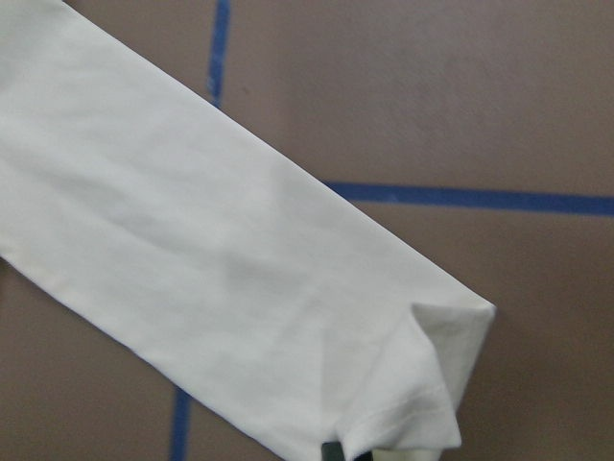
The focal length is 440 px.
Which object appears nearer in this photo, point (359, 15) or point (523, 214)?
point (523, 214)

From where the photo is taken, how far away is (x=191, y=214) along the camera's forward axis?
0.258m

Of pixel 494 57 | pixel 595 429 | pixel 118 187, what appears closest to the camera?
pixel 595 429

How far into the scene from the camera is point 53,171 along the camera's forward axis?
0.275m

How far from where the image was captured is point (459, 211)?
0.240 meters

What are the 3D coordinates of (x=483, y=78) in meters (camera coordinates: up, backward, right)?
(0.083, -0.245, 0.097)

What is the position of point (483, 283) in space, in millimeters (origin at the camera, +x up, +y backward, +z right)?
(-29, -233, 92)

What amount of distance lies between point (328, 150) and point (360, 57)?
0.058 metres

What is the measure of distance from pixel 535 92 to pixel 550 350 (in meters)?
0.136

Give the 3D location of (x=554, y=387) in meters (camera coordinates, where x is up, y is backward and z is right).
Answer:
(-0.080, -0.222, 0.123)

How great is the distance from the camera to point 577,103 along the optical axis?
236mm

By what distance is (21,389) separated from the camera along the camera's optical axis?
266mm

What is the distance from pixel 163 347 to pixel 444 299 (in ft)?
0.517

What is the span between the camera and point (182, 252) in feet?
0.840

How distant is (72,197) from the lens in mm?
272

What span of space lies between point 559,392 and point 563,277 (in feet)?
0.189

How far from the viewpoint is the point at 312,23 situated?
0.265 meters

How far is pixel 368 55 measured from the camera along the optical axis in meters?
0.257

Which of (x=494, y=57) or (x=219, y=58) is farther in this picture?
(x=219, y=58)

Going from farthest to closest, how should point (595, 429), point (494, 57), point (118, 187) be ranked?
point (118, 187)
point (494, 57)
point (595, 429)

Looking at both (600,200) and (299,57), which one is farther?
(299,57)

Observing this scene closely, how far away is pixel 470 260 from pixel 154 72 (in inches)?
8.57

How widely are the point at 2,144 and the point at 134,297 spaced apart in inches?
5.46
